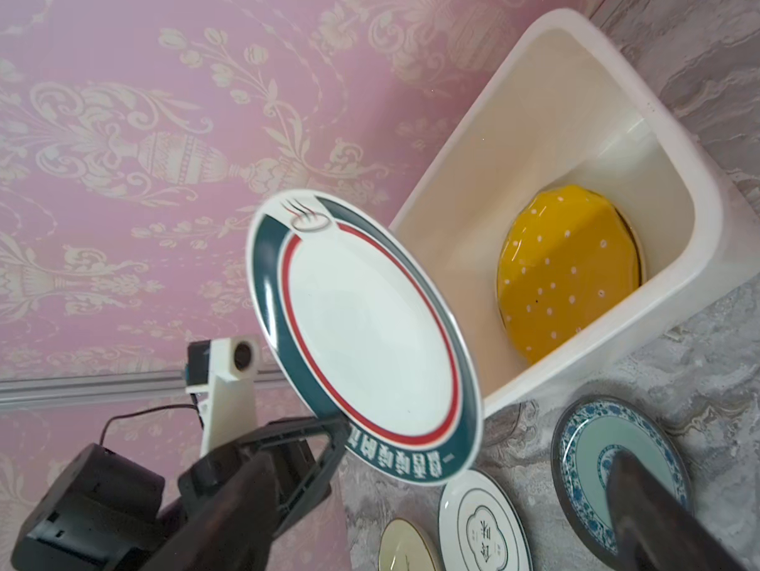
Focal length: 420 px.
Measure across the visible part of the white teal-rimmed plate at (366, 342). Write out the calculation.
Physical size ~ 18.0 cm
Opposite edges: (272, 196), (453, 475)
Size in pixels = sqrt((453 - 272)**2 + (475 - 196)**2) = 333 px
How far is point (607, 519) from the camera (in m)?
0.438
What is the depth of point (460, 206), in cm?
50.0
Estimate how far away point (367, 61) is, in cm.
49.4
